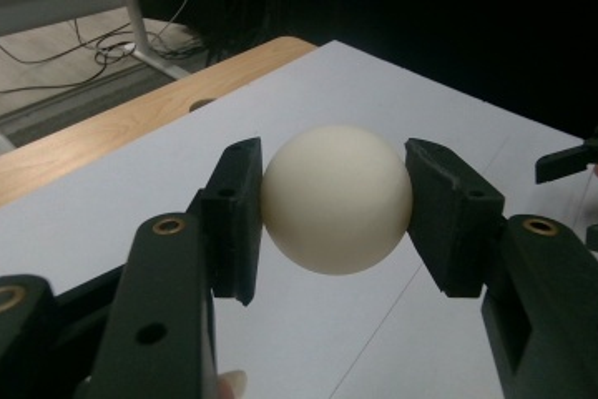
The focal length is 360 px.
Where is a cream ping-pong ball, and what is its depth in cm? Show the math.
Location: (336, 200)
Opposite edges: (263, 200), (412, 200)
Span in the image = 412 - 263 = 149 px
True span ≈ 4.3 cm
Depth = focal length * true span / span in the image = 360 * 4.3 / 149 = 10.4 cm
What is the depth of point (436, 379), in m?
0.23
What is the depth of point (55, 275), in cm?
26.0
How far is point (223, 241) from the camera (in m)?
0.08
